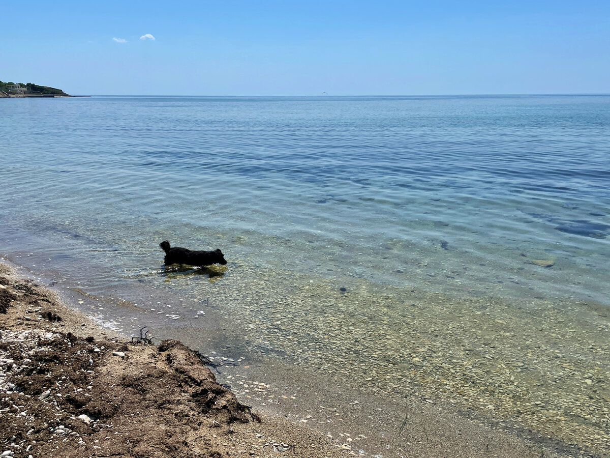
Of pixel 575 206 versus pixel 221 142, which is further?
pixel 221 142

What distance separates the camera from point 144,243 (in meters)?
11.3

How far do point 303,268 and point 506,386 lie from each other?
191 inches

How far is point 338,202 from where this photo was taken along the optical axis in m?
15.8

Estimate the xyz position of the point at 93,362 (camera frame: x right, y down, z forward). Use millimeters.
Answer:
(-2425, 1523, 5207)

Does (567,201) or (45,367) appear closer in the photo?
(45,367)

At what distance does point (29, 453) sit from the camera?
3.76 m

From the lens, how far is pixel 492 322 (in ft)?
25.2

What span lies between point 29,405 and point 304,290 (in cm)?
524

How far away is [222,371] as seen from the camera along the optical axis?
6016 millimetres

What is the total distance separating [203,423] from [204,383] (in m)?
0.60

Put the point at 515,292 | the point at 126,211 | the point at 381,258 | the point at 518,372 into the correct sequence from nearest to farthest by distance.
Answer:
the point at 518,372 → the point at 515,292 → the point at 381,258 → the point at 126,211

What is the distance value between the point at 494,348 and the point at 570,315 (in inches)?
82.5

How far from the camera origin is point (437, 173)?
71.1ft

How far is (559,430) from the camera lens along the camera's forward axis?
520cm

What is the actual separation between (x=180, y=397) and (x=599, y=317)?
710 centimetres

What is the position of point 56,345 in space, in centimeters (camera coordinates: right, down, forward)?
(-296, 139, 541)

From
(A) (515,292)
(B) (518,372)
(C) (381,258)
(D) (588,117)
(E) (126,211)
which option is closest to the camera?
(B) (518,372)

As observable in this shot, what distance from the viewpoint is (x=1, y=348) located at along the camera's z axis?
5.11m

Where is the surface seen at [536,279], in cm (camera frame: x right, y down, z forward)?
(480, 105, 943)

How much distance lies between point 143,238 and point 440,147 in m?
25.5

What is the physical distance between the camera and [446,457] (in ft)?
15.5

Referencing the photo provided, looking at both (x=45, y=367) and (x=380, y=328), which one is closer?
(x=45, y=367)
